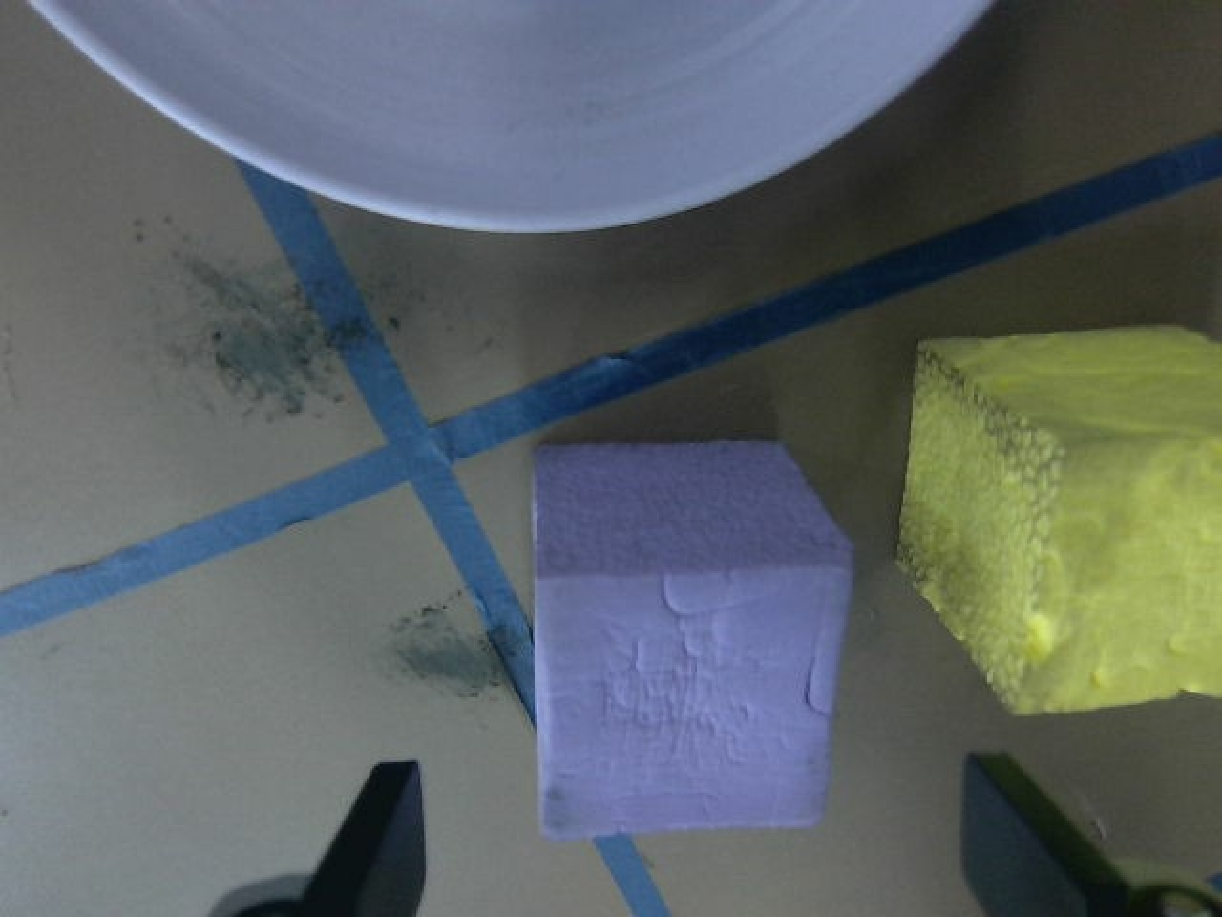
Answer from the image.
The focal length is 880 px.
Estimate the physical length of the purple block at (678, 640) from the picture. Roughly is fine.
80 millimeters

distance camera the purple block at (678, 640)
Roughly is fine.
156 millimeters

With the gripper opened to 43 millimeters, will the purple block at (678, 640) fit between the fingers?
no

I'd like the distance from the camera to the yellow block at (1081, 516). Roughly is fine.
154 millimeters

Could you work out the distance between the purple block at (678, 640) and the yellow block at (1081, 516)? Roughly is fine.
74 millimeters

